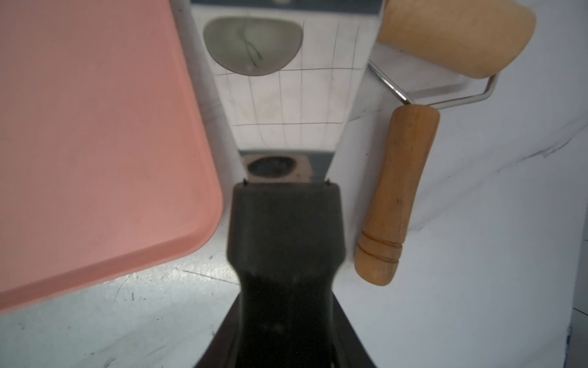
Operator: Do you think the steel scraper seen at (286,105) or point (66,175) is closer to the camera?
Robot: the steel scraper seen at (286,105)
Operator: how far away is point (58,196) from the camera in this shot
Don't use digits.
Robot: thirteen centimetres
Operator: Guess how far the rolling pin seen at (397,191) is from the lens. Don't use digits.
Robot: fourteen centimetres
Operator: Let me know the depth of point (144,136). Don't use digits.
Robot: thirteen centimetres
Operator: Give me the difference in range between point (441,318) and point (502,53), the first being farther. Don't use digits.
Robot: five centimetres
